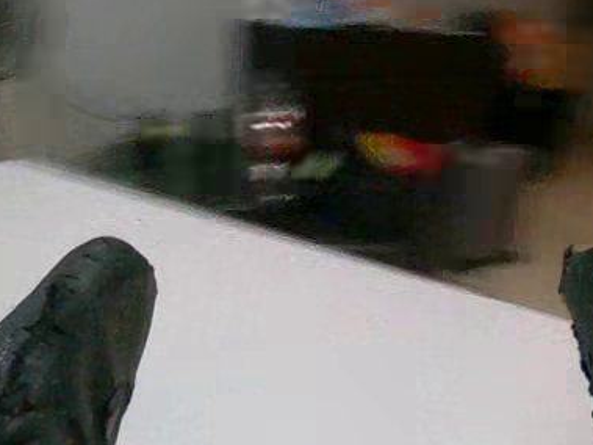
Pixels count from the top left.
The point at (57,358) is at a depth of 70 mm.
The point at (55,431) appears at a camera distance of 67 mm.
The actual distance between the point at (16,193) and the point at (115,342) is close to 821 mm.
